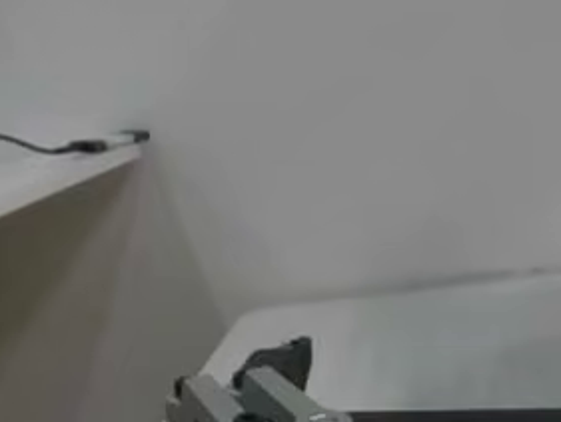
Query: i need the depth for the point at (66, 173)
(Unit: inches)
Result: 25.7 inches.
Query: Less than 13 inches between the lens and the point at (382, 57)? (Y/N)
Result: N.
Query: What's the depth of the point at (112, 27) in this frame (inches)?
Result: 29.7 inches.
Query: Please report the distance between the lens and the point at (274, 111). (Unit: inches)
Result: 28.8 inches.
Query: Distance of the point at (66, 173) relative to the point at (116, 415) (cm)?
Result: 37.7 centimetres.
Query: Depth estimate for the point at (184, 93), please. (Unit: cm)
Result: 75.3 centimetres.
